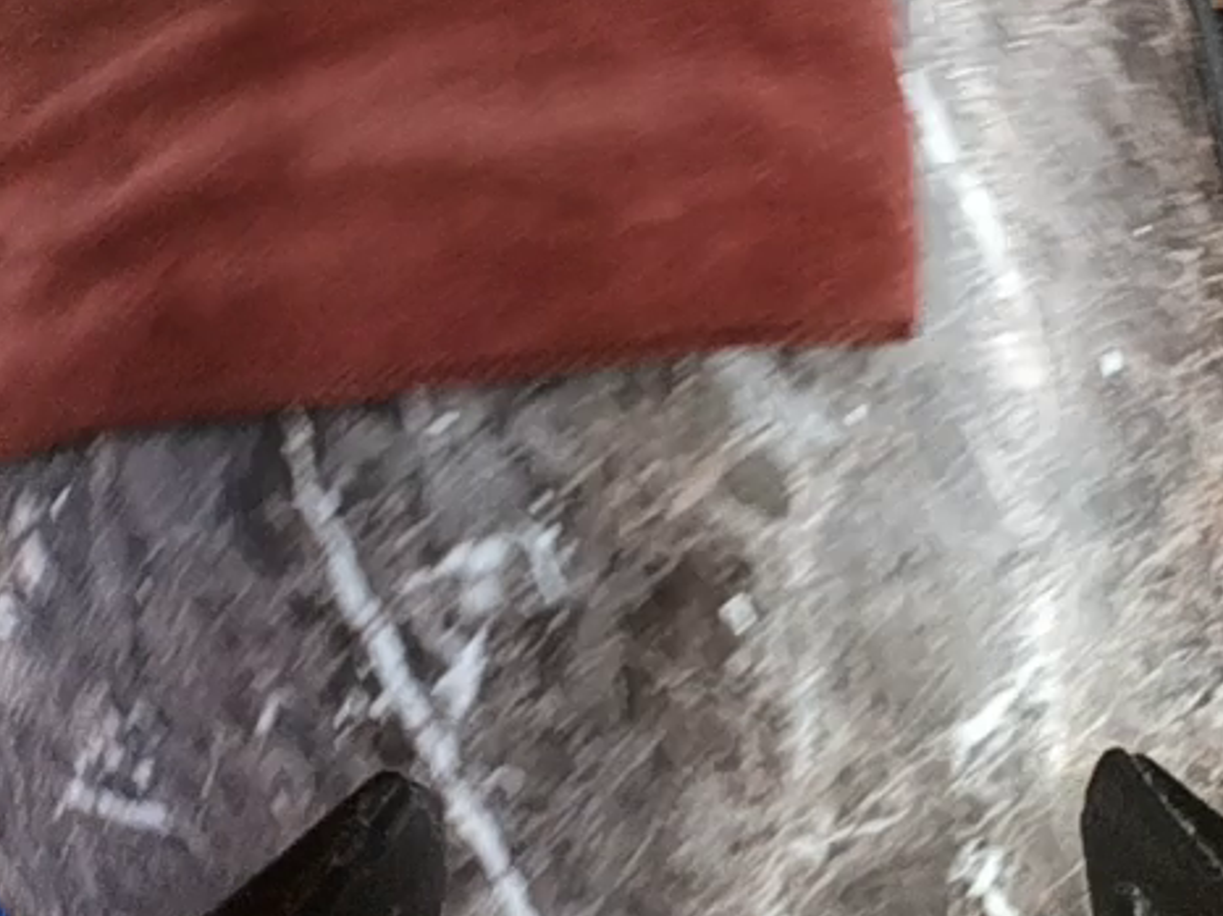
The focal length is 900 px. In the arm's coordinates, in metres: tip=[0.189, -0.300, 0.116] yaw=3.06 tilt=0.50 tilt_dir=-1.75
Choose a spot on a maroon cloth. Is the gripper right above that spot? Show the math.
Maroon cloth: at (274, 150)
Going straight down, the gripper lands at: (736, 624)
Gap right in the image ≈ -0.104 m
Gap up in the image ≈ 0.107 m
Image right, in the arm's axes = (cos(yaw), sin(yaw)) = (cos(3.06), sin(3.06)) = (-0.997, 0.082)
Image up, in the arm's axes = (-sin(yaw), cos(yaw)) = (-0.082, -0.997)
Move = gap right · image right + gap up · image up = -0.104 · (-0.997, 0.082) + 0.107 · (-0.082, -0.997) = (0.095, -0.115) m
Goal = tip + move = (0.189, -0.300) + (0.095, -0.115) = (0.284, -0.415) m
Distance to move = √(0.095² + (-0.115)²) = 0.149 m
Lined up (within 0.02 m)? 0.149 ≥ 0.02, so no
